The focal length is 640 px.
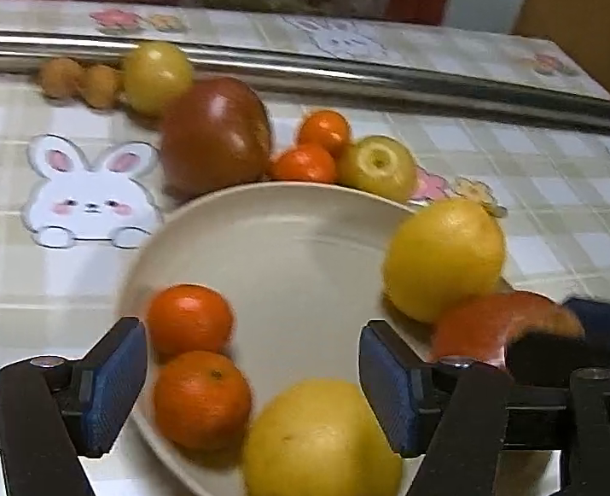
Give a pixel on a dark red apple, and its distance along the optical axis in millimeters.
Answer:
(214, 136), 312 millimeters

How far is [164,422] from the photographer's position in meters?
0.218

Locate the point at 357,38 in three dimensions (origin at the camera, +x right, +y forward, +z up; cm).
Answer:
(5.1, 57.5, 19.4)

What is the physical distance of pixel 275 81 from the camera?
44.2 cm

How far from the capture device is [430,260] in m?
0.282

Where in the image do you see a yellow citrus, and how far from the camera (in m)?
(318, 455), 0.188 m

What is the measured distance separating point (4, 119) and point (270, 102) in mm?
186

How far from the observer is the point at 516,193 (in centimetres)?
43.9

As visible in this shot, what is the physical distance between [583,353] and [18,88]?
36.7cm

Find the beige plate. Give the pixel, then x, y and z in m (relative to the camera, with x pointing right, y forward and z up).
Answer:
(289, 253), at (-0.008, 0.325, -0.003)

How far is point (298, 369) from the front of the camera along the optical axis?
0.907 ft

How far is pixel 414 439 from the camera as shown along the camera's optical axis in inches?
4.19

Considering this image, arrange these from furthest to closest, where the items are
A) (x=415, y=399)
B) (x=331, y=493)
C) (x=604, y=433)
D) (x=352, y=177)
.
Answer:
(x=352, y=177) → (x=331, y=493) → (x=415, y=399) → (x=604, y=433)

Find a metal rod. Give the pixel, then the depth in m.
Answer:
[347,72], 0.457 m

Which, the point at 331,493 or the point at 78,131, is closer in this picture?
the point at 331,493

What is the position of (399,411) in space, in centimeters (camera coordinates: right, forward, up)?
(1.7, 11.1, -3.0)

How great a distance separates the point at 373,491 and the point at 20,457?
14.0 cm

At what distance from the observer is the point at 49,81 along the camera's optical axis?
14.61 inches

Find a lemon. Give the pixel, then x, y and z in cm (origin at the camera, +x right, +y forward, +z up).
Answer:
(442, 256), at (6.1, 28.0, -0.4)

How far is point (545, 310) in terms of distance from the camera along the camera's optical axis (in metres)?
0.245

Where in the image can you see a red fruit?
[494, 331]

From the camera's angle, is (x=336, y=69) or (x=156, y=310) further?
(x=336, y=69)

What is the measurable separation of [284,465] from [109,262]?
0.495 feet
